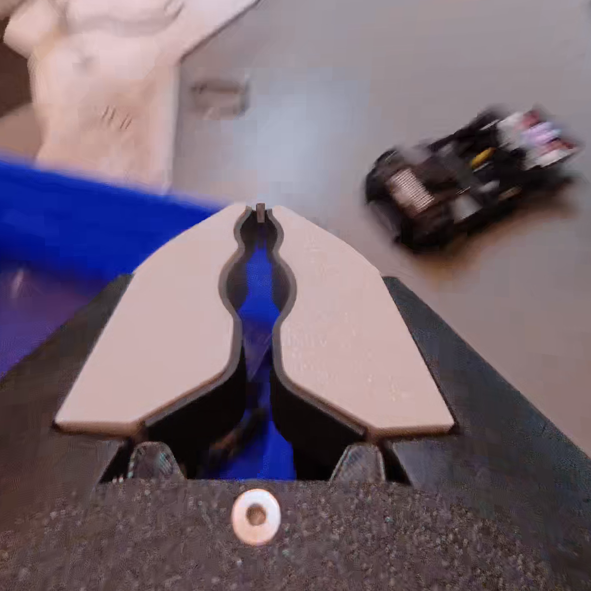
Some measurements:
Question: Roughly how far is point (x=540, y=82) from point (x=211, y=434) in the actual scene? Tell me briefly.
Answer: Approximately 42.4 cm.

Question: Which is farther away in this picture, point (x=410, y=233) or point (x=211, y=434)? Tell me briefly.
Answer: I'd go with point (x=410, y=233).

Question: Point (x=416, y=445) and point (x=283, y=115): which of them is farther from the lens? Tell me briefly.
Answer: I'd go with point (x=283, y=115).

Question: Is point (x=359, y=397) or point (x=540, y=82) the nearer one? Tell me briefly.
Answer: Point (x=359, y=397), it seems.

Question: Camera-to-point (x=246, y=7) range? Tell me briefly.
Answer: Depth: 36.9 cm.

